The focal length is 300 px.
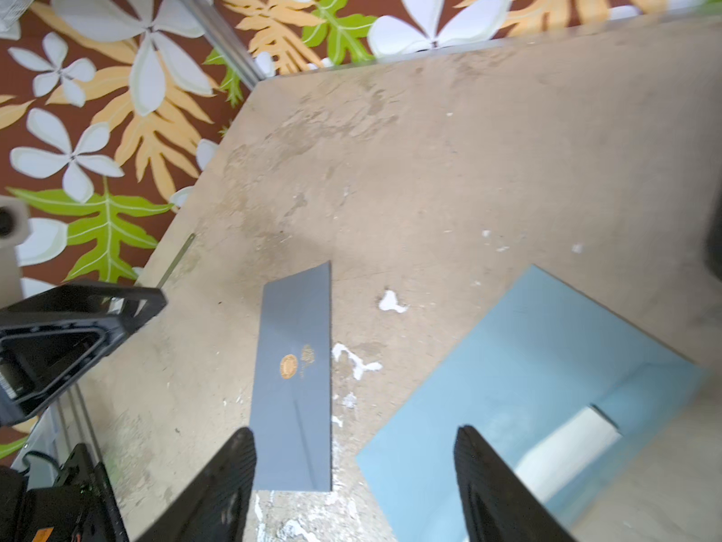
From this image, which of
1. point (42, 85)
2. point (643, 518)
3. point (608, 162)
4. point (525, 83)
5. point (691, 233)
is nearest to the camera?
point (643, 518)

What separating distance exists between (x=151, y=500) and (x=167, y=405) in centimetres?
10.4

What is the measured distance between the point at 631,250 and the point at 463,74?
10.91 inches

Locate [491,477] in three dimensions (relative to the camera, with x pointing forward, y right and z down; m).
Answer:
(0.074, 0.031, 0.046)

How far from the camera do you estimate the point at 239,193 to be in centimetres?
54.9

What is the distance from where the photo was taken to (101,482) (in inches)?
16.82

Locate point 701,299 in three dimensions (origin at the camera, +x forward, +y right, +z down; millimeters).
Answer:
(205, 223, 17)

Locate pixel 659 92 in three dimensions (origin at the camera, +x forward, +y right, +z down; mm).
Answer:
(268, 256, -143)

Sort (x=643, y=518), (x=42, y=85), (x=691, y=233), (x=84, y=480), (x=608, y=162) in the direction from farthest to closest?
(x=42, y=85) > (x=84, y=480) > (x=608, y=162) > (x=691, y=233) > (x=643, y=518)

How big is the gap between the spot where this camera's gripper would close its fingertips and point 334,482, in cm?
21.9

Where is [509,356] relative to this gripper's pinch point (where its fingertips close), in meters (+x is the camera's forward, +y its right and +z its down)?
(0.150, 0.120, 0.013)

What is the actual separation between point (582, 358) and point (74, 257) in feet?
2.63

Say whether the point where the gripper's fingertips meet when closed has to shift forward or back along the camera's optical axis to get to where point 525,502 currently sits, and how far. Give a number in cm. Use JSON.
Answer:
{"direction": "back", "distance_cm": 2.9}

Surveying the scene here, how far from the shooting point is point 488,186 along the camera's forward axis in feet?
1.02

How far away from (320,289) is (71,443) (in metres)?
0.53

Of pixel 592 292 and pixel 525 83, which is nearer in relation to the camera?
pixel 592 292

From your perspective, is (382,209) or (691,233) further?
(382,209)

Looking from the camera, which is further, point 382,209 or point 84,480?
point 84,480

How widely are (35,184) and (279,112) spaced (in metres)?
0.44

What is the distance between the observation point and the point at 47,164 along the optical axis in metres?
0.51

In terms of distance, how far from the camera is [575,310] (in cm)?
23.6

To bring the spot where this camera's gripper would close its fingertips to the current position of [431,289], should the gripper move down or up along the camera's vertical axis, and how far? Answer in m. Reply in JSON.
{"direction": "up", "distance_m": 0.034}

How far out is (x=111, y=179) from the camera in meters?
0.59

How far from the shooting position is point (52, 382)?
0.20 m

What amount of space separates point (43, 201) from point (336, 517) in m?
0.68

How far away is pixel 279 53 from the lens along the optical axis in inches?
25.32

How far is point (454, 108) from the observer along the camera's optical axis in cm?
37.5
